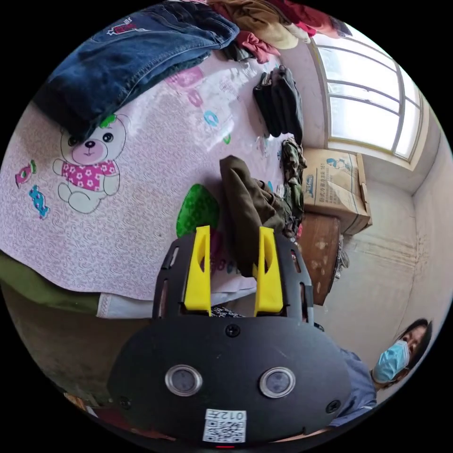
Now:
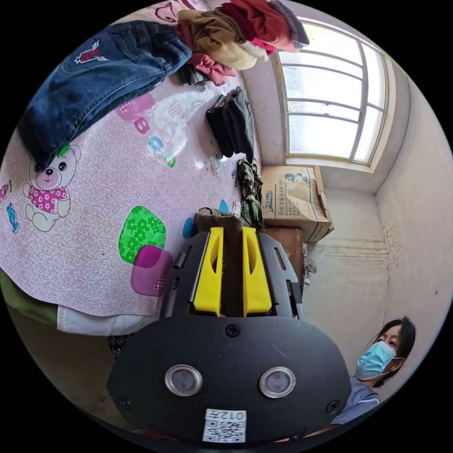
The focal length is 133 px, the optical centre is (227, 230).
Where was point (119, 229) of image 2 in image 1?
[178, 207]
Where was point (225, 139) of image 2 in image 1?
[272, 118]
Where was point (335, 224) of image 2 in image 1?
[373, 220]
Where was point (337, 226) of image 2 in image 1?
[375, 222]
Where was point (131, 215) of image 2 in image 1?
[190, 193]
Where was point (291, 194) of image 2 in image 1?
[333, 180]
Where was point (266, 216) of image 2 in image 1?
[306, 202]
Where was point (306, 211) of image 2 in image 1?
[346, 200]
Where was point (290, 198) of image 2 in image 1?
[332, 185]
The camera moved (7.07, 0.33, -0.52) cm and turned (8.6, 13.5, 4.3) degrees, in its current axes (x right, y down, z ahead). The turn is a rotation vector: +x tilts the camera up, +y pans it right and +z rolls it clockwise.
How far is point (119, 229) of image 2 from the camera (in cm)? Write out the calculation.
Same point in image 1: (178, 207)
Lens distortion: too large to triangulate
Depth ≈ 22.4 cm
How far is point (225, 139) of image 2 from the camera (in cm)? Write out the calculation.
Same point in image 1: (272, 118)
Lens distortion: too large to triangulate
Depth ≈ 60.8 cm
